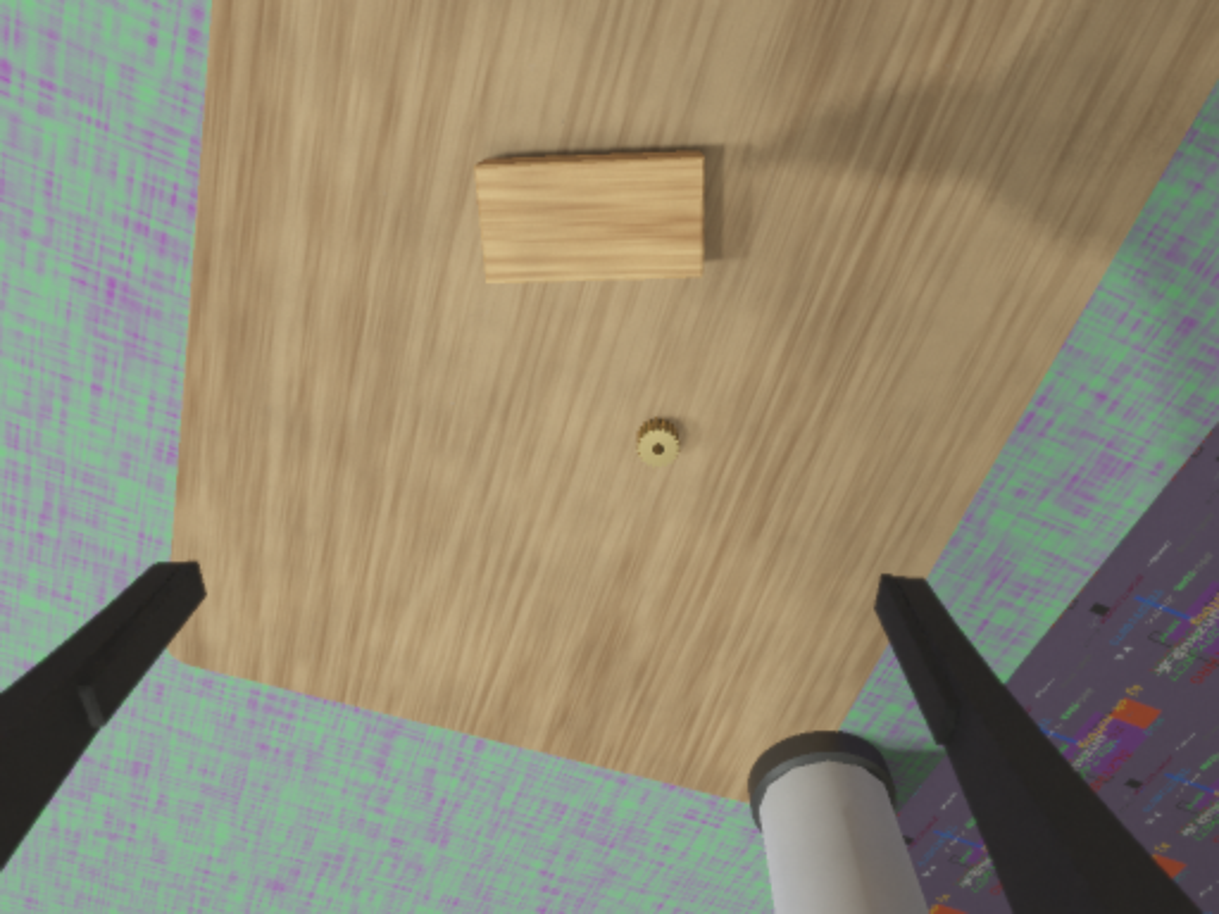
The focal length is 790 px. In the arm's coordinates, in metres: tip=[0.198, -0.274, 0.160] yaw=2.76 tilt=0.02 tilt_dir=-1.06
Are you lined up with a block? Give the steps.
Block: pixel (591, 217)
Where the gripper would land: (604, 235)
Gap right in the picture: about -0.005 m
Gap up in the picture: about 0.007 m
Picture right, in the arm's axes = (cos(yaw), sin(yaw)) = (cos(2.76), sin(2.76)) = (-0.928, 0.372)
Picture up, in the arm's axes = (-sin(yaw), cos(yaw)) = (-0.372, -0.928)
Move = gap right * picture right + gap up * picture up = -0.005 * (-0.928, 0.372) + 0.007 * (-0.372, -0.928) = (0.002, -0.008) m
Target = tip + move = (0.198, -0.274) + (0.002, -0.008) = (0.200, -0.282) m
Distance to move = sqrt(0.002^2 + (-0.008)^2) = 0.008 m
Lined up (within 0.02 m)? 0.008 < 0.02, so yes
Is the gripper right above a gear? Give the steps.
Gear: pixel (658, 441)
Where the gripper would land: (604, 235)
Gap right in the picture: about 0.027 m
Gap up in the picture: about -0.102 m
Picture right, in the arm's axes = (cos(yaw), sin(yaw)) = (cos(2.76), sin(2.76)) = (-0.928, 0.372)
Picture up, in the arm's axes = (-sin(yaw), cos(yaw)) = (-0.372, -0.928)
Move = gap right * picture right + gap up * picture up = 0.027 * (-0.928, 0.372) + (-0.102) * (-0.372, -0.928) = (0.013, 0.105) m
Target = tip + move = (0.198, -0.274) + (0.013, 0.105) = (0.211, -0.169) m
Distance to move = sqrt(0.013^2 + 0.105^2) = 0.106 m
Lined up (within 0.02 m)? 0.106 >= 0.02, so no
